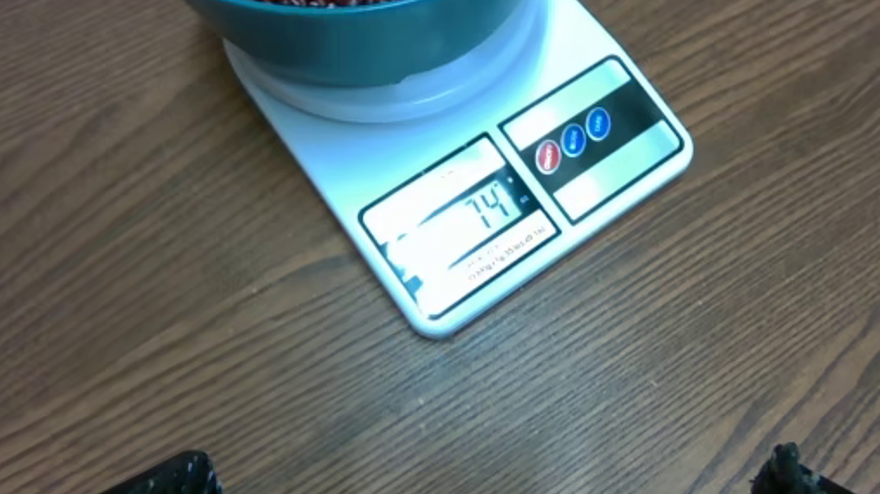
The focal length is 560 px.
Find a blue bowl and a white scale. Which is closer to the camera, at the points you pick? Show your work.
Blue bowl: pixel (344, 45), depth: about 18.3 cm
White scale: pixel (476, 164), depth: about 24.3 cm
Comparison: 18.3 < 24.3
Closer: blue bowl
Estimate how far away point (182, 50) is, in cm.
27.7
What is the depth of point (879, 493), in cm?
23.0
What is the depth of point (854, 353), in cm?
24.6
